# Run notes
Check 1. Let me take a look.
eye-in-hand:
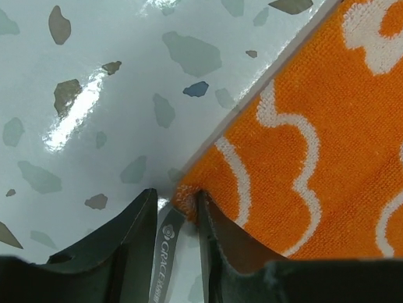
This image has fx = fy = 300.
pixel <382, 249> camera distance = 169 mm
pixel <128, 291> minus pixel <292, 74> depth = -50 mm
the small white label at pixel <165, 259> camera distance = 165 mm
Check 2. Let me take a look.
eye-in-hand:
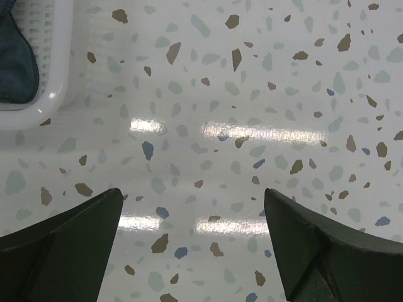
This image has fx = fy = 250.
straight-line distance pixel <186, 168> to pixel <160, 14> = 182 mm
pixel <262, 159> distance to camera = 290 mm
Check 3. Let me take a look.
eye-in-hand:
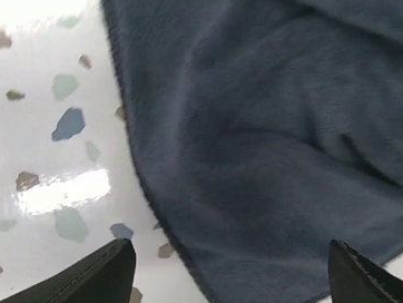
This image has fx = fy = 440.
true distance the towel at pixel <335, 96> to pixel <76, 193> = 112 mm
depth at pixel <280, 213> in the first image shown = 155 mm
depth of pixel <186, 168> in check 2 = 284 mm
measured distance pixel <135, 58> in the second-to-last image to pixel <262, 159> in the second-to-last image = 188 mm
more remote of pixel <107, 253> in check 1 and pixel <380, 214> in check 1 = Pixel <380, 214> in check 1
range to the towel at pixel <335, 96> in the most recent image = 168 mm
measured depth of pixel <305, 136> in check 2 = 294 mm
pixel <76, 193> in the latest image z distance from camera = 184 mm
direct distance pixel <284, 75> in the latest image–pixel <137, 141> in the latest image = 64 mm
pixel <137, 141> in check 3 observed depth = 176 mm
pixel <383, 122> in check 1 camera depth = 143 mm
